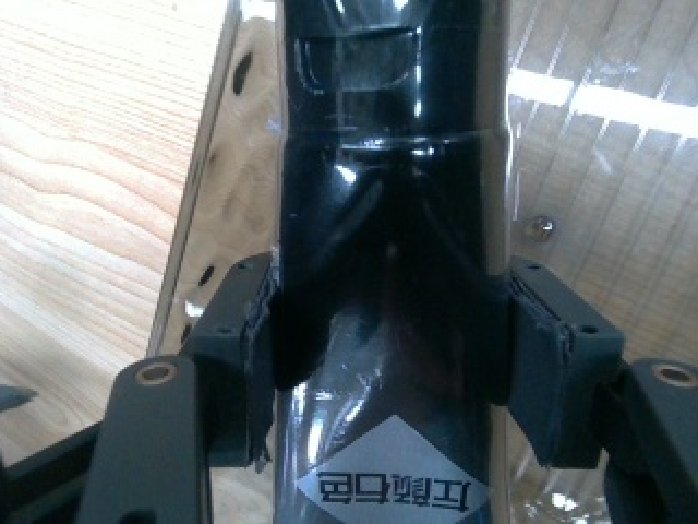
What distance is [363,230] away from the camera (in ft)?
0.247

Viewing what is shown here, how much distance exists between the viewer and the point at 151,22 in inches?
7.46

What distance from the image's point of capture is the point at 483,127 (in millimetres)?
75

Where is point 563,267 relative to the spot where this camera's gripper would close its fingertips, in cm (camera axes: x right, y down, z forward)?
(6.1, -0.5, 3.9)

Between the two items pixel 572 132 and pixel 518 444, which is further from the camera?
pixel 518 444

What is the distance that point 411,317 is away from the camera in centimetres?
7.7

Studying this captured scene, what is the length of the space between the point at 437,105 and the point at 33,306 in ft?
0.809

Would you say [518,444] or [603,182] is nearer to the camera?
[603,182]

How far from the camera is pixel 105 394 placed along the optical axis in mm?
232

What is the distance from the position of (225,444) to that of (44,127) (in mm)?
210

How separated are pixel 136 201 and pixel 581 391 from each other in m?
0.191

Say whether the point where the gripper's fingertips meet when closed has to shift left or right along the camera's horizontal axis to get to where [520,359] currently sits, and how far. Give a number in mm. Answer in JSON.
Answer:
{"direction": "right", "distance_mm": 22}

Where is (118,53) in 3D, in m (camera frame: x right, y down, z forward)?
(-0.097, -0.088, 0.197)

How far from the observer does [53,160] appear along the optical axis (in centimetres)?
21.9

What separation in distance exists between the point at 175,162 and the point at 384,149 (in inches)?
5.79

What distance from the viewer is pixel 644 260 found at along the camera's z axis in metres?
0.143

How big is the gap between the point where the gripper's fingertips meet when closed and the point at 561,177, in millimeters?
75

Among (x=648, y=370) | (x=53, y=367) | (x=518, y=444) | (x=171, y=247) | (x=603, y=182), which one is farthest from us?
(x=53, y=367)

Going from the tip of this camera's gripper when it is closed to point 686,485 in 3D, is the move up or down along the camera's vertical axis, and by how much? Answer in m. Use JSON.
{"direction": "down", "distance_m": 0.018}

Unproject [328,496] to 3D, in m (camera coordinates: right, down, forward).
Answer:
(-0.003, 0.039, 0.079)

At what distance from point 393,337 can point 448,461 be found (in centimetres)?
2.2

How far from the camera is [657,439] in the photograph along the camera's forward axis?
5.8cm

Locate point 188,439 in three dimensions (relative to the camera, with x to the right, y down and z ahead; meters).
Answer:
(-0.019, 0.021, 0.055)

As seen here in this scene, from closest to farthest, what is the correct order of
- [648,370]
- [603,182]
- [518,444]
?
[648,370] → [603,182] → [518,444]

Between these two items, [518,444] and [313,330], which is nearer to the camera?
[313,330]

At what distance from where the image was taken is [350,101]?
0.073 m

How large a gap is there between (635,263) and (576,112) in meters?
0.049
